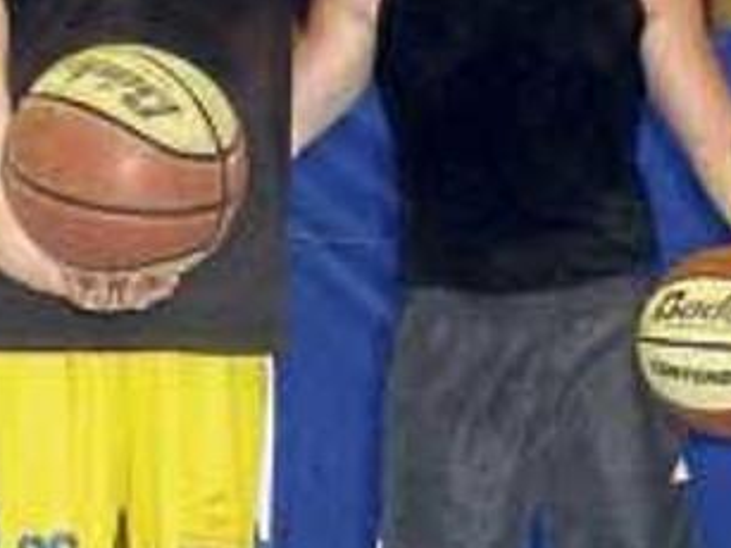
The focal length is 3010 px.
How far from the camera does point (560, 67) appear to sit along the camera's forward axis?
4924 millimetres

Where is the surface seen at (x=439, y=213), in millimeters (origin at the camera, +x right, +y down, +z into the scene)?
(121, -100, 4971)

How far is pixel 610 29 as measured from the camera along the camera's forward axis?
495cm

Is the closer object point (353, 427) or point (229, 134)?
point (229, 134)

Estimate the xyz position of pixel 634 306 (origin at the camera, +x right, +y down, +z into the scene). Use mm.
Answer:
(436, 52, 4901)

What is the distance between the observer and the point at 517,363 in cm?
486

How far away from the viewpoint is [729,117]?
16.4 feet

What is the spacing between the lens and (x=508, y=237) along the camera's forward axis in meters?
4.91

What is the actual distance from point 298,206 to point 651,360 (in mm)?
5110

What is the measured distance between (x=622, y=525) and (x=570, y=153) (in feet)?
1.99

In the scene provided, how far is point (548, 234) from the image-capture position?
490 centimetres

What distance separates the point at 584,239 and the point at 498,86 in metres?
0.29

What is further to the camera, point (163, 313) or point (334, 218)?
point (334, 218)

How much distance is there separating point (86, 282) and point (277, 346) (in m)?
0.65

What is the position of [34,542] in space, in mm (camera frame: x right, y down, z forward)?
(-519, 420, 4720)

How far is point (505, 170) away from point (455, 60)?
20cm

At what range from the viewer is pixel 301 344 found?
31.6 ft

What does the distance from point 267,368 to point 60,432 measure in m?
0.38

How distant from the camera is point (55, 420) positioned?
4.75 meters

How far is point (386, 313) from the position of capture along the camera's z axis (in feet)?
31.2

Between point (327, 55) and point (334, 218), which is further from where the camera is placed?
point (334, 218)
